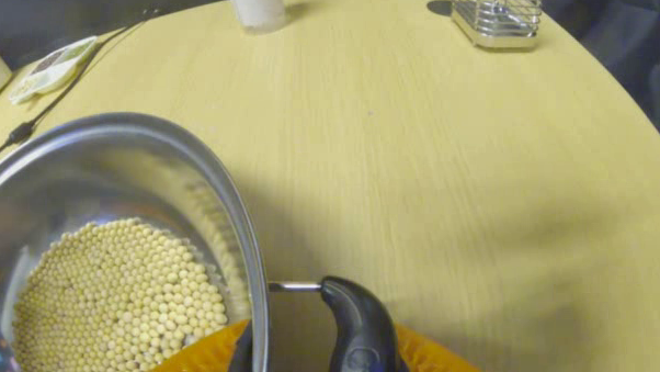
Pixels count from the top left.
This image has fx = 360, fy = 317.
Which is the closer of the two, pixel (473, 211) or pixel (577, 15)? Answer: Pixel (473, 211)
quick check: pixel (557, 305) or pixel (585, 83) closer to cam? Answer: Pixel (557, 305)
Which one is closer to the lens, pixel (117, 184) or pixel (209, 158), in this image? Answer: Pixel (209, 158)
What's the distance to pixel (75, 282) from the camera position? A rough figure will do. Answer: About 8 inches
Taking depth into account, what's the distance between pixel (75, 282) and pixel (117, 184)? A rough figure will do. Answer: About 3 inches
